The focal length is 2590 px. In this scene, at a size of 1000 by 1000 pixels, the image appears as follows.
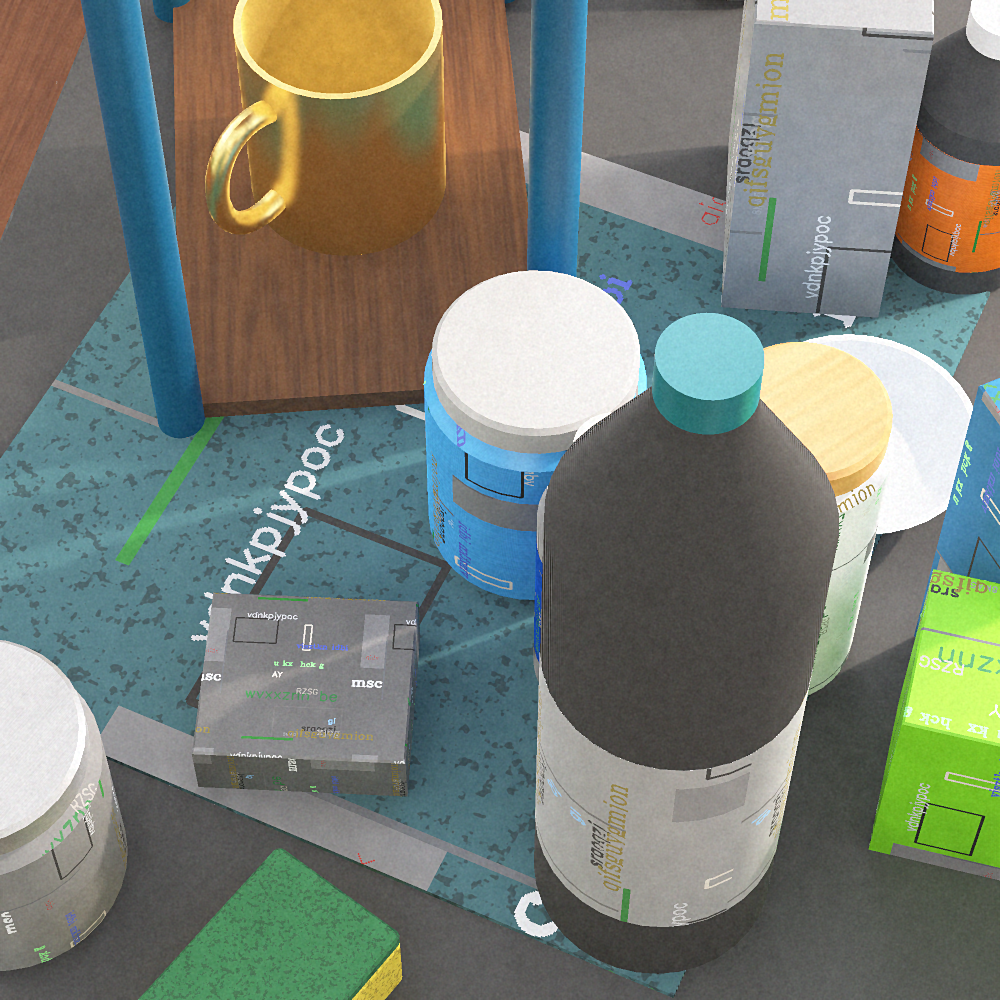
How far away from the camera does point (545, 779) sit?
0.875 m

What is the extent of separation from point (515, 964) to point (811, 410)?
9.07 inches

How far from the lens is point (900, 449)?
106.4 centimetres

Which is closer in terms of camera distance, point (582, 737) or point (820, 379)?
point (582, 737)

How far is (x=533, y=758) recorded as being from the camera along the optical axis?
38.87 inches

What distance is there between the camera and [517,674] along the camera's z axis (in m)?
1.008

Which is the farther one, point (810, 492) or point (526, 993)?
point (526, 993)

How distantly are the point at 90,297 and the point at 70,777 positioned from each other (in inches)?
11.98

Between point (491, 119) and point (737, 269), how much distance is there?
0.145 m

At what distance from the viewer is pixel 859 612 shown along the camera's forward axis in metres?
1.027

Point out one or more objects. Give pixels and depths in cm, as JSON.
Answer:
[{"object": "bottle", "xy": [676, 655], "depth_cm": 75.2}, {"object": "box", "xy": [308, 694], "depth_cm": 97.1}]

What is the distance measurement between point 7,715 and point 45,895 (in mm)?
66

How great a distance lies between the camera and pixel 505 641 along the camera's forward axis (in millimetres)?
1016

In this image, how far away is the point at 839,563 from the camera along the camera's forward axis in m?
0.920

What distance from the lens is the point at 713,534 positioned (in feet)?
2.391

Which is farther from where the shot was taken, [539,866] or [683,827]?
[539,866]

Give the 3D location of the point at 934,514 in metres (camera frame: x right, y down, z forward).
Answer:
(0.172, 0.006, 1.023)

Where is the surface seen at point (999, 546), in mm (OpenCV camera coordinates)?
(177, 16, 915)
